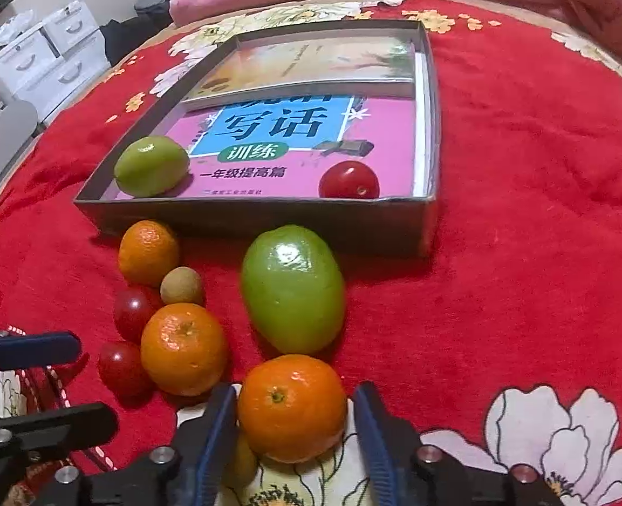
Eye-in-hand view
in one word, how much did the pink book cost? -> unknown
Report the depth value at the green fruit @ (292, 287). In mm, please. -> 125 mm.
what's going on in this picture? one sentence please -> a gripper is reaching around an orange citrus fruit on a red floral cloth, with more fruit nearby and an open box holding a pink book with chinese writing, a green fruit and a small red one.
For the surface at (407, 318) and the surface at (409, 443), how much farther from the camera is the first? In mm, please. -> 53 mm.
